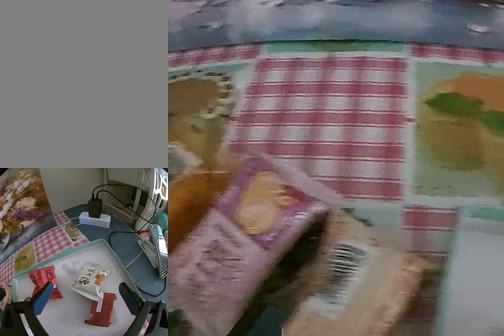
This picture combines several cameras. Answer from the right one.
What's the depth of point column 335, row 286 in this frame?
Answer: Approximately 16.5 centimetres.
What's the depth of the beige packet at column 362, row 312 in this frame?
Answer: Approximately 15.8 centimetres.
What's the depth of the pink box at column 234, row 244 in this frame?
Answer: Approximately 18.5 centimetres.
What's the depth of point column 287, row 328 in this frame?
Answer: Approximately 15.8 centimetres.
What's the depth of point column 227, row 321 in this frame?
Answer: Approximately 17.8 centimetres.
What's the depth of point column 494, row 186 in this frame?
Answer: Approximately 21.5 centimetres.
